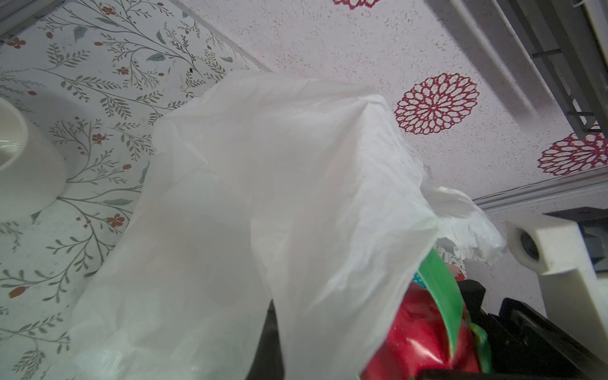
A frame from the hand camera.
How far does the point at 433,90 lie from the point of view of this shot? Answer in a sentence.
From where the picture was taken, the point at 433,90 is about 19.7 inches away.

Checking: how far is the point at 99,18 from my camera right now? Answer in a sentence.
The range from the camera to the point at 99,18 is 13.3 inches.

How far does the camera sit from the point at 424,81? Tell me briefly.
The point at 424,81 sits 19.1 inches from the camera.

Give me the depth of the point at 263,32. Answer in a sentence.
Looking through the camera, the point at 263,32 is about 18.4 inches away.

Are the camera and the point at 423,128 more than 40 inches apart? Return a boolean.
False

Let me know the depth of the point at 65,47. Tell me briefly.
The point at 65,47 is at a depth of 11.8 inches.

